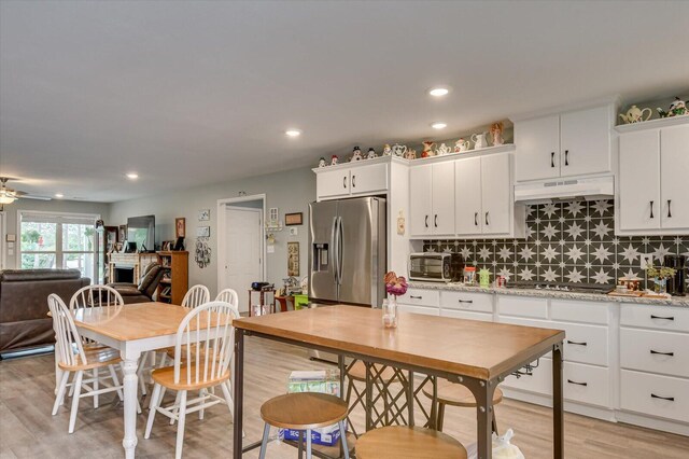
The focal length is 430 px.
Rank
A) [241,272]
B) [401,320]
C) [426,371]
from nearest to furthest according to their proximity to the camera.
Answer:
[426,371], [401,320], [241,272]

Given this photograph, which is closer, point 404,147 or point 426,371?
point 426,371

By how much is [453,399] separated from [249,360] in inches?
127

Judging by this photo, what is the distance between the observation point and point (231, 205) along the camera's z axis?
7555 millimetres

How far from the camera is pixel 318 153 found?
5230mm

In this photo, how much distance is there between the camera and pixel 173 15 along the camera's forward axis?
210cm

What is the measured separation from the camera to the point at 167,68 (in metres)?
2.72

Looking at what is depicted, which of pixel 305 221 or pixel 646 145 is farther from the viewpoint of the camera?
pixel 305 221

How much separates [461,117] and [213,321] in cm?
264

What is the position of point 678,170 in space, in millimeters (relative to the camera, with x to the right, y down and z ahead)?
(2362, -415, 3047)

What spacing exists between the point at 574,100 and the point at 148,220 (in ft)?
26.0

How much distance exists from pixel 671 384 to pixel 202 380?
3056 millimetres

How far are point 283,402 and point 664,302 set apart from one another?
2635 mm

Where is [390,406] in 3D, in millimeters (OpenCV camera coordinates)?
(226, 876, 2133)

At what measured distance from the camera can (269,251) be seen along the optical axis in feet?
21.5

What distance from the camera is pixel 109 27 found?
87.1 inches

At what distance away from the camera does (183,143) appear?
15.5 feet

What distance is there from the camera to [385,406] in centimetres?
212

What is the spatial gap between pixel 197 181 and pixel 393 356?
6.61m

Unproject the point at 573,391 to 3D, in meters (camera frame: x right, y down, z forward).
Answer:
(1.72, 1.22, 3.24)

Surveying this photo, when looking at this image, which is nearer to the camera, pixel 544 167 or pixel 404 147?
pixel 544 167

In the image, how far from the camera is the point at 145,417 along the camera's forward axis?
3.20 meters

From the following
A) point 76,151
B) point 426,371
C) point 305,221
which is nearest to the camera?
point 426,371
